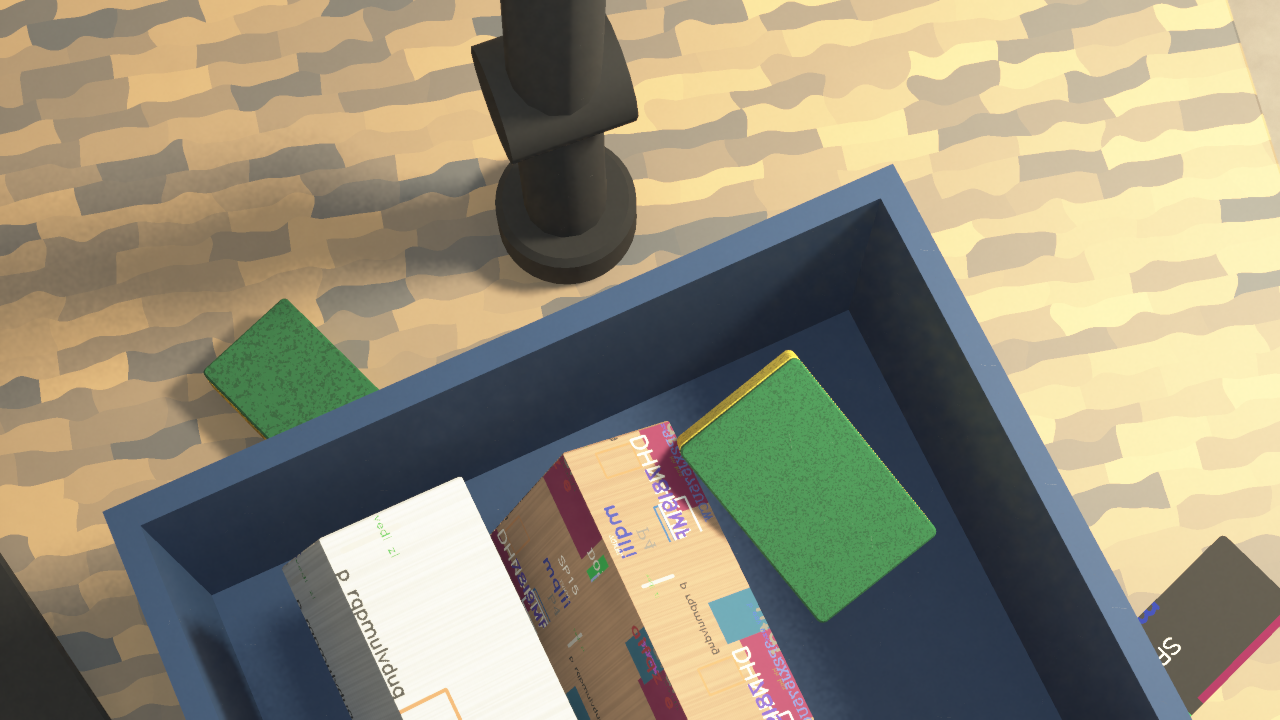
Which is farther out, point (300, 343) or the sponge at (805, 486)?
point (300, 343)

Say the depth of point (719, 497).
983 mm

Tell me how far into the scene the card at (1211, 620) sits, measured from the camera.
1125 mm

Estimate the camera's range to point (639, 99).
1214 mm

Please tell me the depth of point (530, 587) as seen from the camera.
1037 mm

